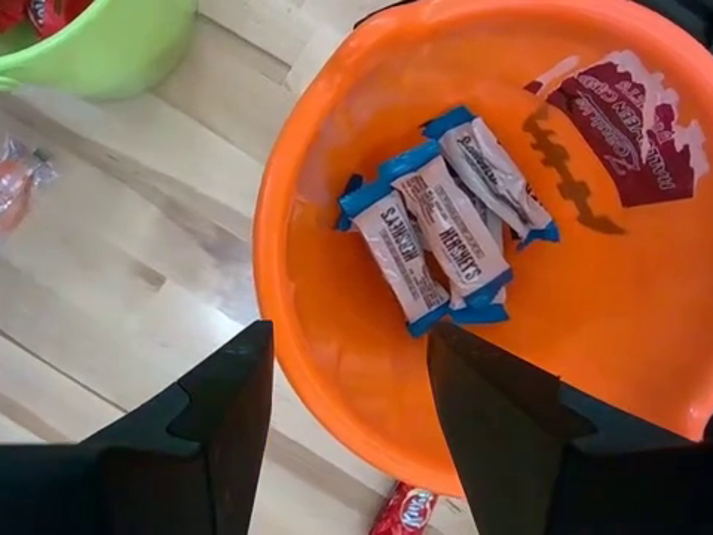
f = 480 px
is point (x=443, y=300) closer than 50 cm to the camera Yes.
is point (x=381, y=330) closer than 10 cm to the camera No.
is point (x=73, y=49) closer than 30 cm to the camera Yes.
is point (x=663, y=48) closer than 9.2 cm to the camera No.
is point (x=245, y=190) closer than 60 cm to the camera Yes.
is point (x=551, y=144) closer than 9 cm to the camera No.
